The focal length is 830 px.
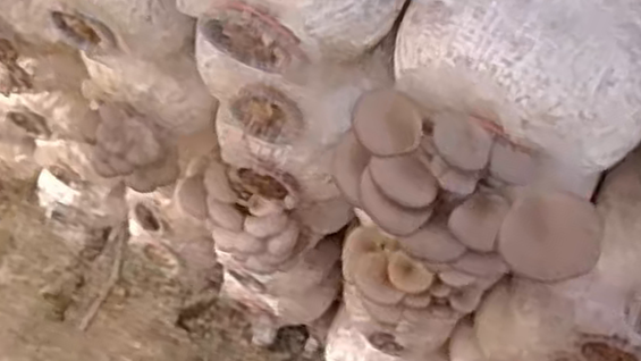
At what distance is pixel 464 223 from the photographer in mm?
452

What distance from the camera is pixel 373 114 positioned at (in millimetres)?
470

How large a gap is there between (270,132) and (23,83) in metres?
0.404

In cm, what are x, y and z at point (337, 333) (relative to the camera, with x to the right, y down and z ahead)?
(2.3, 21.0, 114.9)

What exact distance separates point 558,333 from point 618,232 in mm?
175

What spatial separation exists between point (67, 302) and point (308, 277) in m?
0.468

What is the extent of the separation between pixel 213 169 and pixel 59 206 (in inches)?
18.73

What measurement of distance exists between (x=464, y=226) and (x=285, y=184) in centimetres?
29.2

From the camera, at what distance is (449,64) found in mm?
450

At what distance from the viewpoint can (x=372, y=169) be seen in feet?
1.540

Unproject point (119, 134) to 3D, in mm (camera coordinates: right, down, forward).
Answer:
(-177, -41, 718)

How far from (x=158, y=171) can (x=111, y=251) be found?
0.654m

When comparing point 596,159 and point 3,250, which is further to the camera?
point 3,250

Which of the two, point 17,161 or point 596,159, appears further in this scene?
point 17,161

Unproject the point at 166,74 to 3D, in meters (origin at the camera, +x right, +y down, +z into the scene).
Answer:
(-0.134, -0.093, 0.712)

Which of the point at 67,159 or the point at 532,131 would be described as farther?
the point at 67,159

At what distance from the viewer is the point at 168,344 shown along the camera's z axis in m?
1.288

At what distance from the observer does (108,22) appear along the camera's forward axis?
0.610 meters

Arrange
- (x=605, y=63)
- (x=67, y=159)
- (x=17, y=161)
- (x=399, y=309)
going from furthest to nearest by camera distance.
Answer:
(x=17, y=161) → (x=67, y=159) → (x=399, y=309) → (x=605, y=63)

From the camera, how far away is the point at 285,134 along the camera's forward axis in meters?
0.612

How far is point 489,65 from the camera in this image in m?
0.441

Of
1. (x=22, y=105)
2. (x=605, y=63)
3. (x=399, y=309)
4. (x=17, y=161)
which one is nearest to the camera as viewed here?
(x=605, y=63)

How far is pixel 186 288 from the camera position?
1.321 m
